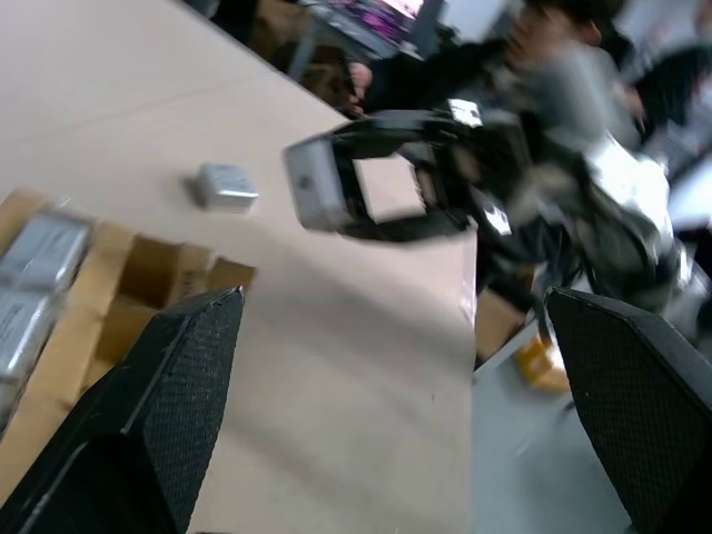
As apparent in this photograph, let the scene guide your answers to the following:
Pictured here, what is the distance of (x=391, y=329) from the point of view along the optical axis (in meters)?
0.359

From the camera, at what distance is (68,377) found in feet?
0.531

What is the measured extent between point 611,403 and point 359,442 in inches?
8.12

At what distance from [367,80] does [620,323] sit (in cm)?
101.9

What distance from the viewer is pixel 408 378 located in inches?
12.95

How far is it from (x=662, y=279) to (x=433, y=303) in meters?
0.185

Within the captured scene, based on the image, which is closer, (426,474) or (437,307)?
(426,474)

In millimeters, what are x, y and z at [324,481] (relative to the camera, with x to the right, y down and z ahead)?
(-17, 112, 233)

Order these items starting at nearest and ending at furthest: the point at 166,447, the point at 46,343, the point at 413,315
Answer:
the point at 166,447 → the point at 46,343 → the point at 413,315

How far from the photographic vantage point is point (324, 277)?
0.359 metres

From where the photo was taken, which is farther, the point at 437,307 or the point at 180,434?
the point at 437,307

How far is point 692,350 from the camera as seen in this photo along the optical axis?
68 mm

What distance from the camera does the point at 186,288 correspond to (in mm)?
229

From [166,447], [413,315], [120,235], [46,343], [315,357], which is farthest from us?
[413,315]

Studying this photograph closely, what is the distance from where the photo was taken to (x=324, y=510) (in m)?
0.222

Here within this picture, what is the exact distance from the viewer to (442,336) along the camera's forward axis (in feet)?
1.285

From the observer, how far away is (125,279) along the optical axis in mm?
234

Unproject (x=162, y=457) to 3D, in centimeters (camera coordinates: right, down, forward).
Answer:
(-2.7, 2.6, 6.2)

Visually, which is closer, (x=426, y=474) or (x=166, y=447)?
(x=166, y=447)

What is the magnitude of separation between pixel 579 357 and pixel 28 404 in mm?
169

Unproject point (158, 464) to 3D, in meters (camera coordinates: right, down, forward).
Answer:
(-0.027, 0.027, 0.060)

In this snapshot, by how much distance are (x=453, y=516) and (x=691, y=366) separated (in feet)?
0.781

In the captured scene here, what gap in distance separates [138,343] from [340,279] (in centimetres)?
30.1
